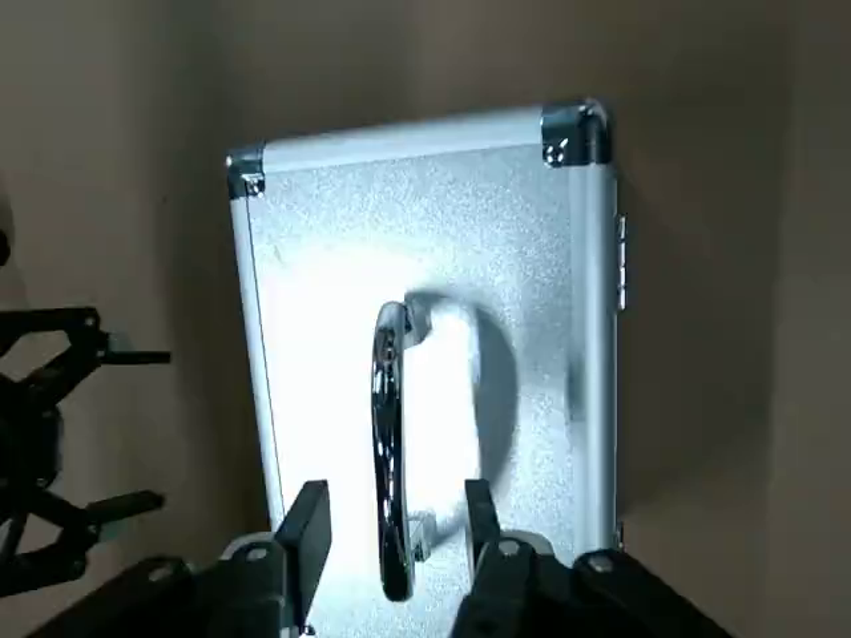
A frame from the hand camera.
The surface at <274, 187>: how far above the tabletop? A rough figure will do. around 161 mm
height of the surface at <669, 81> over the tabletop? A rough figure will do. around 0 mm
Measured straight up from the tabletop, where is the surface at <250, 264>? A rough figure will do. around 161 mm
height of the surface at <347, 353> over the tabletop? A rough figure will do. around 160 mm
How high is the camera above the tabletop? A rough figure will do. around 343 mm
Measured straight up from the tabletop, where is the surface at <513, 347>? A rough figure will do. around 158 mm
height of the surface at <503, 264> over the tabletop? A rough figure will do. around 159 mm
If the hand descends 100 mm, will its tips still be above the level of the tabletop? yes
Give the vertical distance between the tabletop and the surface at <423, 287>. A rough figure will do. around 159 mm
